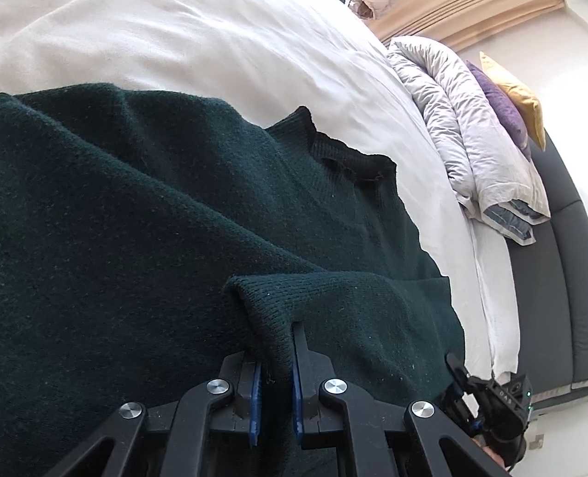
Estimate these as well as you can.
Determine the distance from pixel (467, 244) to pixel (324, 152). Measure in inches. A rough figure will do. -> 32
Give me the range from the camera to pixel (102, 402). Measure in inches. A rough figure will do. -> 3
Estimate the distance between the camera and pixel (467, 244). Measure in inches. A rough figure will do. -> 34
Is pixel (98, 362) further away from the camera than pixel (217, 84)? -> No.
How long would a straight line from pixel (102, 402) to pixel (217, 84) be (inches)? A rough figure will do. -> 8
Estimate depth: pixel (324, 152). Measure in inches. A rough figure will do. -> 10
What's the distance to pixel (279, 111) from the camera position (inches)? A rough figure will do. -> 9
Pixel (497, 261) — depth (inches)? A rough figure will do. -> 40
